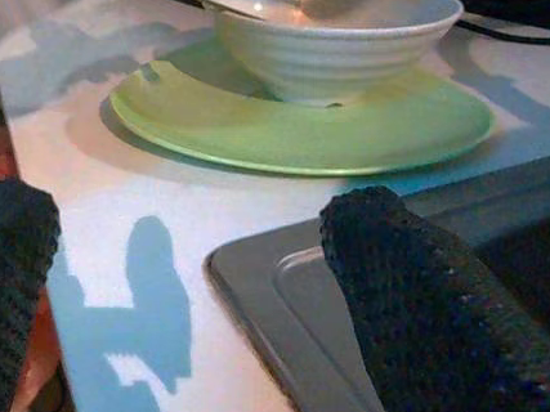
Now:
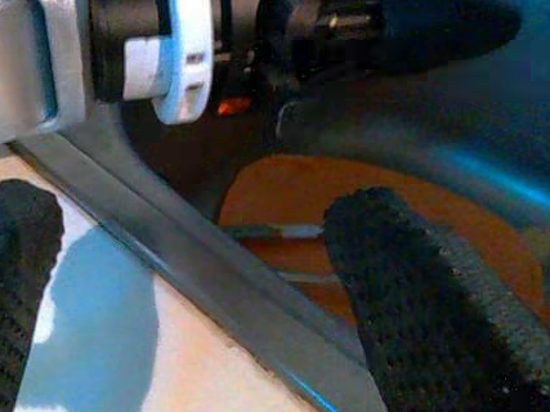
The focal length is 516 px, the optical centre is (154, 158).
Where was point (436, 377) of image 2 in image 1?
on the gripper
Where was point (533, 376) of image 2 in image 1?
on the gripper
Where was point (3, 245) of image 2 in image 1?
on the gripper
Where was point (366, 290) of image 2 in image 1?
on the gripper
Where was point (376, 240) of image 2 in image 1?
on the gripper
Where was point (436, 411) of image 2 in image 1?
on the gripper
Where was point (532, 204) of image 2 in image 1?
out of view
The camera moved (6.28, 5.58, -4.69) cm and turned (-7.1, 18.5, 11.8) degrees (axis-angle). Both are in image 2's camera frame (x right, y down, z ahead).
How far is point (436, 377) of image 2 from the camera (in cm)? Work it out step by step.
Same point in image 1: it moves with the camera, so can't triangulate
Depth ≈ 6.9 cm
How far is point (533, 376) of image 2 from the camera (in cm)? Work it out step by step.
Same point in image 1: it moves with the camera, so can't triangulate
Depth ≈ 5.6 cm
